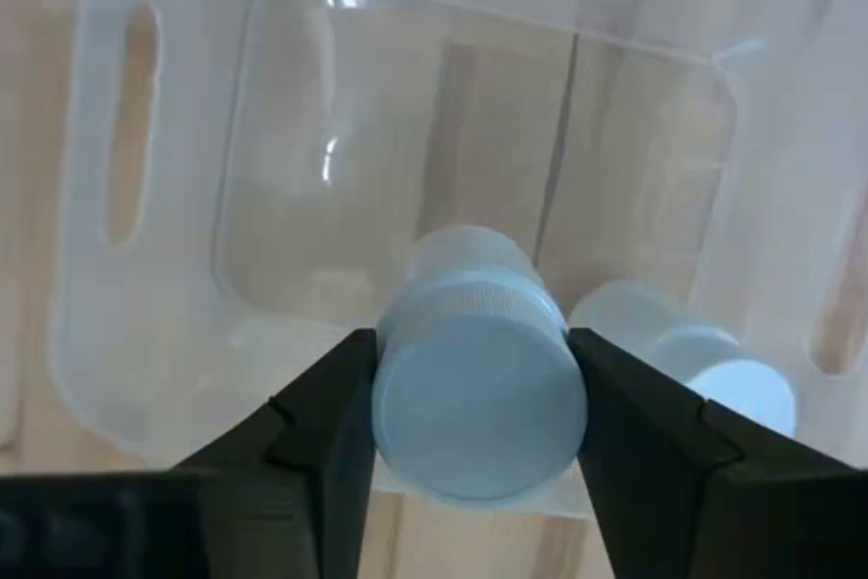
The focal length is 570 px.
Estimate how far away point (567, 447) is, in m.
0.098
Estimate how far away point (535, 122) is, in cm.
19.1
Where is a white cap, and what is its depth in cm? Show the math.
Pixel: (480, 398)
Opposite edges: (480, 262), (480, 506)
Apparent span = 506 − 262 = 244 px
Physical span ≈ 4.5 cm
Depth = focal length × physical span / apparent span = 570 × 4.5 / 244 = 10.5 cm
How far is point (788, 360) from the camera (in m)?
0.219
